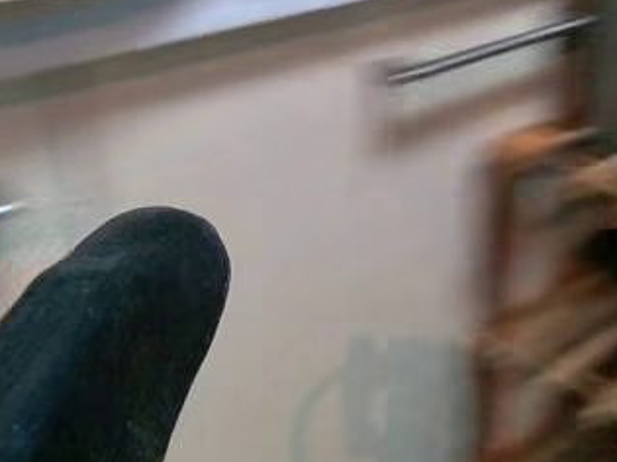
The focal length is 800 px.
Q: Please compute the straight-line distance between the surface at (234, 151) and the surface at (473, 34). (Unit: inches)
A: The actual distance between the surface at (234, 151) and the surface at (473, 34) is close to 7.6 in.
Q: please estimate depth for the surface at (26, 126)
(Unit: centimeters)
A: The z-distance from the camera to the surface at (26, 126) is 36.9 cm.
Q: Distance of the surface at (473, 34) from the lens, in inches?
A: In camera coordinates, the surface at (473, 34) has a depth of 20.6 in.
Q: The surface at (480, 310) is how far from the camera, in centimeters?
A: The surface at (480, 310) lies at roughly 68.4 cm from the camera.
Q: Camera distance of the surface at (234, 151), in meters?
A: Along the camera's viewing axis, the surface at (234, 151) is 0.449 m out.
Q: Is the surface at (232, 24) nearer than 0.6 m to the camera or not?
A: yes
